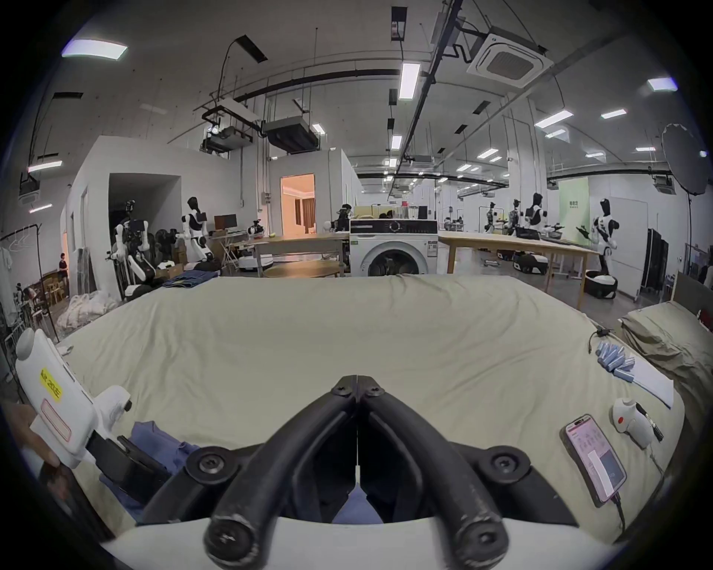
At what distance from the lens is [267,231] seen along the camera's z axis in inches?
239.25

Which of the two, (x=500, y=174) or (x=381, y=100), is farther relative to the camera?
(x=500, y=174)

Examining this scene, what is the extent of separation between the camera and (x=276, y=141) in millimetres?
4514

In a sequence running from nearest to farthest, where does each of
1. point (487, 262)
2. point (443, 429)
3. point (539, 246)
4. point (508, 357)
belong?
1. point (443, 429)
2. point (508, 357)
3. point (539, 246)
4. point (487, 262)

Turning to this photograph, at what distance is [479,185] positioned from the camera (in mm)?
6434

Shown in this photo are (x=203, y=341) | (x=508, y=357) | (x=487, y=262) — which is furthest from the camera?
(x=487, y=262)

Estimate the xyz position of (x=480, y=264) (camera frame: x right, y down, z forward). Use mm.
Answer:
(2674, -458, 4032)

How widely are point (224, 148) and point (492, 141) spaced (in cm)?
889.0

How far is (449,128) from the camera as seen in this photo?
6.494 m

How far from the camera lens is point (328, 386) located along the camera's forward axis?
32.7cm

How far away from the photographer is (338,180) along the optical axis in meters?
5.840

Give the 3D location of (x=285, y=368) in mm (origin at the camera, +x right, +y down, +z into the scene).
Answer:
(-135, 159, 370)

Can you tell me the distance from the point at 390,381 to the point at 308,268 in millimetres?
1669

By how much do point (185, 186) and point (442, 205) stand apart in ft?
25.917

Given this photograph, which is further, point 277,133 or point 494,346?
point 277,133

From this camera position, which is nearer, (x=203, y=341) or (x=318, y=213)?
(x=203, y=341)

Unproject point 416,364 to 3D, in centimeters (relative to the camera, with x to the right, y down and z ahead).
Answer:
(11.3, 15.0, 37.2)

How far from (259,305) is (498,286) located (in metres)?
0.954

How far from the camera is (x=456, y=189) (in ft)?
21.807

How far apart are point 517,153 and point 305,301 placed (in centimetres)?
728.0

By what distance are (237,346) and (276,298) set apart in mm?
325

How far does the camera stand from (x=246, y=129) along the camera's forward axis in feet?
14.801

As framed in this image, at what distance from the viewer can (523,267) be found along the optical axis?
3.147 meters
